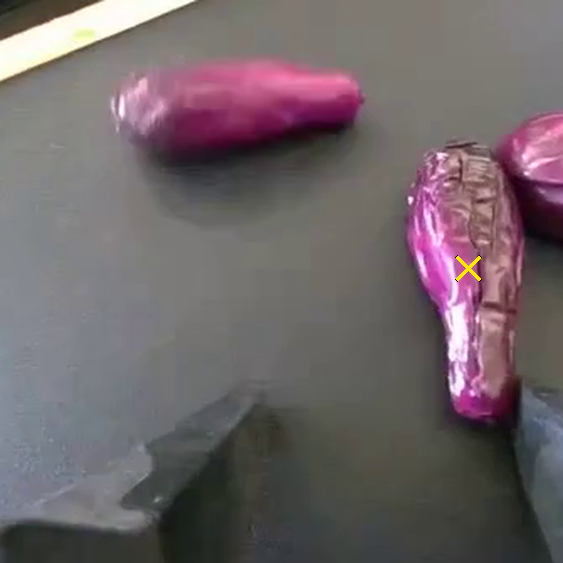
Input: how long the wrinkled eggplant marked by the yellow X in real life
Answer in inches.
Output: 2
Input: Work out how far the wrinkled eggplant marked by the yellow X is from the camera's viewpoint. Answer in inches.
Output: 4
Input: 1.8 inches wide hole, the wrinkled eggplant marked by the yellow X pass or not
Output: Yes
